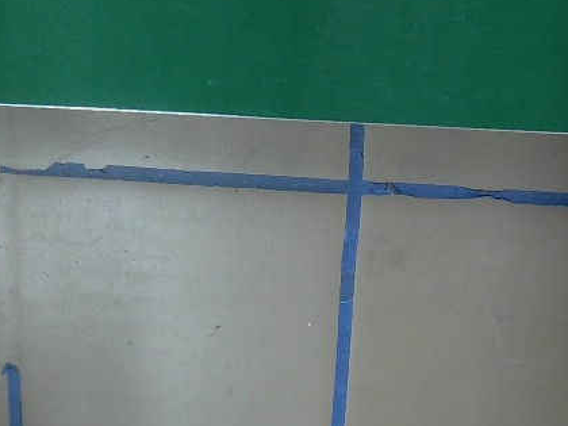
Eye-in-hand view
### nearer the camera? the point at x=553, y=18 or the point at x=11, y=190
The point at x=553, y=18

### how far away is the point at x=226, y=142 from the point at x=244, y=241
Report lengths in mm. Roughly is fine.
71 mm

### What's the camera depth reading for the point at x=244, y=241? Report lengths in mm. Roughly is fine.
454 mm

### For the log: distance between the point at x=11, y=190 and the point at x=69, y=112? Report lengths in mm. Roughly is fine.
71 mm

